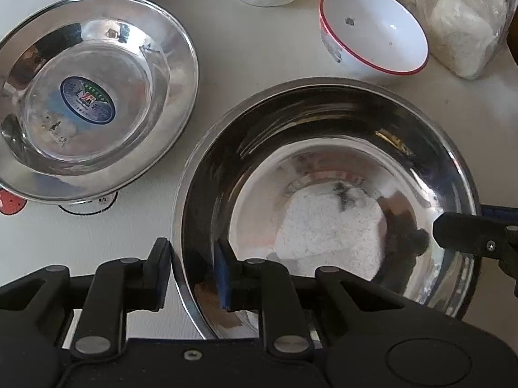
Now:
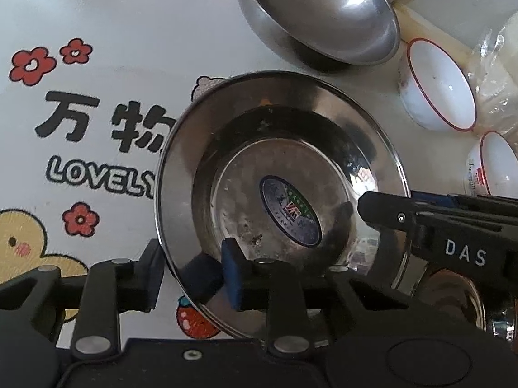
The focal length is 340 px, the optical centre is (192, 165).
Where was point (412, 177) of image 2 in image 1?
[238, 53]
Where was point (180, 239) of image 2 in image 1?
out of view
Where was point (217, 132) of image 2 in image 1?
[14, 60]
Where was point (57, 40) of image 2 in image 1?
out of view
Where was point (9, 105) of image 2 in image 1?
out of view
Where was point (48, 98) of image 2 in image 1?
out of view
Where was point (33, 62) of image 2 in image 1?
out of view
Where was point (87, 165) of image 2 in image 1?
out of view
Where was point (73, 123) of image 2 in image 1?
out of view
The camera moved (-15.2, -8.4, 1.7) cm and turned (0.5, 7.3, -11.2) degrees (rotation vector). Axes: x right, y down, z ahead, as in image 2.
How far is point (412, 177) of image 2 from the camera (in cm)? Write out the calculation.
In image 1: (238, 53)
Lens distortion: too large to triangulate
Depth by eye ≈ 22.3 cm
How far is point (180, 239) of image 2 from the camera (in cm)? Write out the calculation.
In image 1: out of view, so can't triangulate
Depth by eye ≈ 15.7 cm
